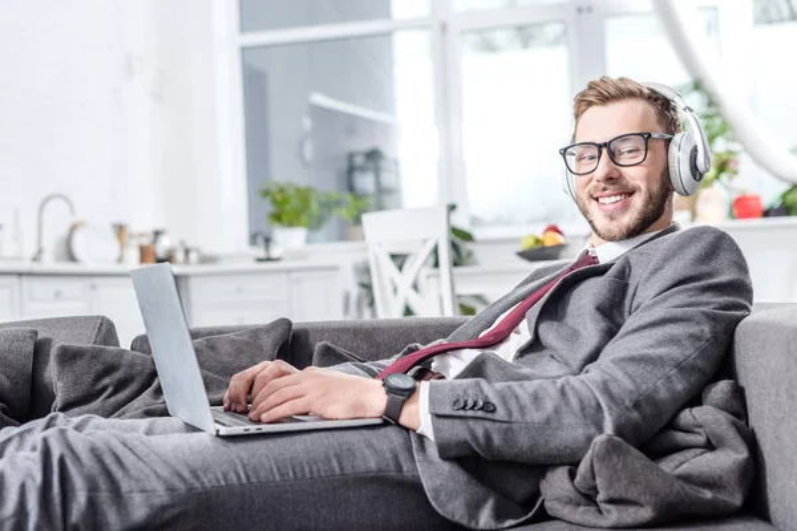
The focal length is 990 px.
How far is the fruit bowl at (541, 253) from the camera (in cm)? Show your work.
Edge pixels: (516, 253), (565, 249)
Real size: about 19.9 cm
Apparent size = sqrt((565 - 516)^2 + (253 - 249)^2) = 49 px
Depth = focal length * real size / apparent size = 990 * 19.9 / 49 = 402.1 cm
